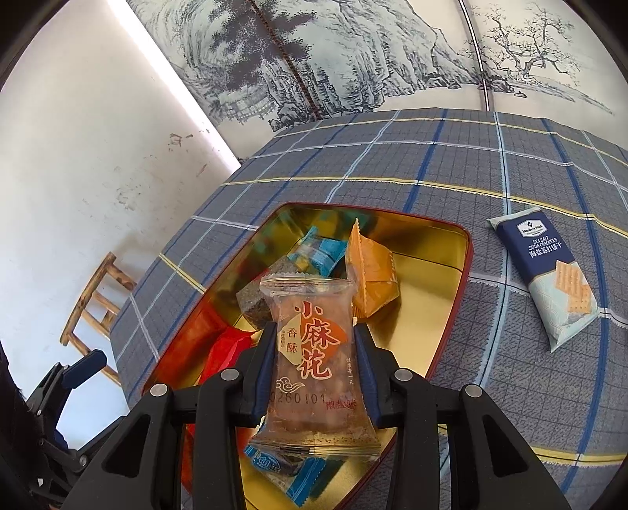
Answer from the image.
The distance from the camera to the spot at x=445, y=86 exceeds that to the spot at x=444, y=177 by 16 cm.
The camera is separated from the spot at x=450, y=260 by 16 cm.
In the real scene, the spot at x=203, y=161 and the spot at x=336, y=331 are separated by 110 cm, point to point.
The z-distance from the camera to the spot at x=420, y=391 is 7 cm.
The range offset of the spot at x=161, y=155 beyond the spot at x=336, y=331 is 67 cm.
In this image, the depth of the spot at x=203, y=161 is roughly 94 cm.
Measured point to point, the spot at x=161, y=155 and the spot at x=450, y=260 are 107 cm apart.
